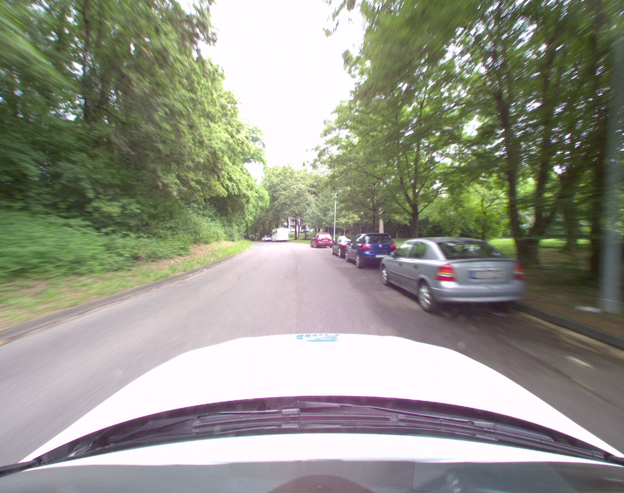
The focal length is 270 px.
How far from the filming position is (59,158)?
31.4 ft

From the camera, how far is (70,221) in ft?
29.1

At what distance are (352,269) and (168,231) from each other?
9026 mm

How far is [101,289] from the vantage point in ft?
20.7

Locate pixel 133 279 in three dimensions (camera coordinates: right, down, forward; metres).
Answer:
(-5.10, 0.92, 7.82)

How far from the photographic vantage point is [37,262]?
20.2 feet

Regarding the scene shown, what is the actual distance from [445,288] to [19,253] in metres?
8.64

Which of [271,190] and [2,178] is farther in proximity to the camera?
[271,190]

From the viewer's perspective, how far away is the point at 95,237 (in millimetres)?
8188

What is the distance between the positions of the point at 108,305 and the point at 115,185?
20.5 feet

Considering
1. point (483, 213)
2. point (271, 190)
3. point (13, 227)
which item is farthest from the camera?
point (271, 190)

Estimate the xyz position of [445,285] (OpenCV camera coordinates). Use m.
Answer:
(2.36, 0.68, 4.79)

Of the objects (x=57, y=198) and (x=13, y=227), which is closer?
(x=13, y=227)

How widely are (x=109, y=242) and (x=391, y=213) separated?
18.4 m

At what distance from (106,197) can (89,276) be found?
401 cm

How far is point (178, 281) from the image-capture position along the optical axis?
9048mm

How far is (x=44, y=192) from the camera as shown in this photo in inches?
356

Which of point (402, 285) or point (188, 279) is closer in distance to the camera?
point (402, 285)

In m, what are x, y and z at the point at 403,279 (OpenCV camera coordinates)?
(2.19, 0.76, 6.42)

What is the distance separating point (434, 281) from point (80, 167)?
11.8 m

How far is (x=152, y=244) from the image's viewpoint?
1147 cm

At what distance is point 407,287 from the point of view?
6246mm

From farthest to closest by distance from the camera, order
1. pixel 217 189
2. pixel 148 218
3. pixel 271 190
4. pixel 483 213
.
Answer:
pixel 271 190 > pixel 483 213 > pixel 217 189 > pixel 148 218
